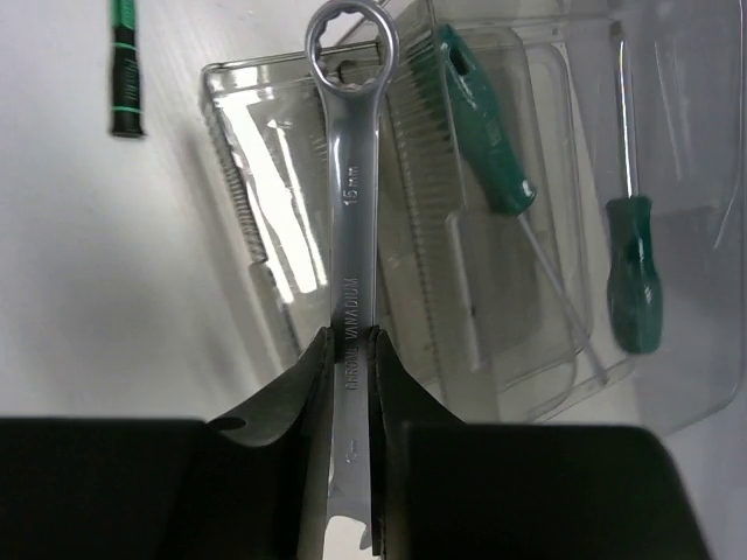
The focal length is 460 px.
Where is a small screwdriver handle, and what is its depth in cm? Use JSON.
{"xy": [634, 285], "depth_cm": 27.6}
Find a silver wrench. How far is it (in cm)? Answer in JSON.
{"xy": [351, 105], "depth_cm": 11.7}
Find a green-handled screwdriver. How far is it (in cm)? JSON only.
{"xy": [486, 148], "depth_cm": 21.0}
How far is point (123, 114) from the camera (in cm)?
25.7
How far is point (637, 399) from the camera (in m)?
0.501
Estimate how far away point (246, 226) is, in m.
0.307
